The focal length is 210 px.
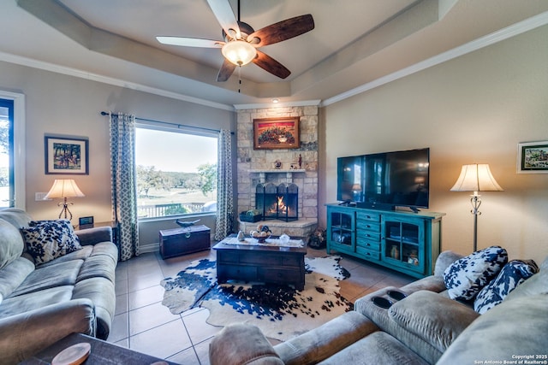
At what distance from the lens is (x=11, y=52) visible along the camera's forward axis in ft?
8.96

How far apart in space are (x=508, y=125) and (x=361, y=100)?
6.53 ft

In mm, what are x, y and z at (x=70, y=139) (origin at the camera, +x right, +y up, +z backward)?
(-3067, 646, -3162)

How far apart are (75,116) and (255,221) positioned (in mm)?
3398

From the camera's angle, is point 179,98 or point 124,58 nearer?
point 124,58

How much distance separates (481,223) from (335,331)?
8.40 feet

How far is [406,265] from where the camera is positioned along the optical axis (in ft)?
9.03

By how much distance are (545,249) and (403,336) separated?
7.50 ft

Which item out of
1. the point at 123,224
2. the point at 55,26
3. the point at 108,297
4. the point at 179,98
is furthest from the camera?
the point at 179,98

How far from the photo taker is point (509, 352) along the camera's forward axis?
449mm

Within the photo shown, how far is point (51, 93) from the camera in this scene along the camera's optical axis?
3.03 meters

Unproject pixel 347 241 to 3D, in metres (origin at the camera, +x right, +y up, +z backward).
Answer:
(1.23, -0.99, -3.51)

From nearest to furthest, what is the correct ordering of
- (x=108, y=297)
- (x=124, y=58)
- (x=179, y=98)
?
(x=108, y=297), (x=124, y=58), (x=179, y=98)

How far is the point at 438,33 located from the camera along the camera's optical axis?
235cm

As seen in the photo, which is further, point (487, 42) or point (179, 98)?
point (179, 98)

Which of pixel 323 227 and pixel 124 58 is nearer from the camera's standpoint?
pixel 124 58

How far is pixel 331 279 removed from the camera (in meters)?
2.79

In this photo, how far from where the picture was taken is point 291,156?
4.57 meters

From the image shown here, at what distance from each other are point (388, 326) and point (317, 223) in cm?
325

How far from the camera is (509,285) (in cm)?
117

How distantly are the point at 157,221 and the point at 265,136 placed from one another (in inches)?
108

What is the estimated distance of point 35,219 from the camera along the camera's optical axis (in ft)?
9.75

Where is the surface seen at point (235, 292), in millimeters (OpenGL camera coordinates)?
(-438, -1271, -2412)
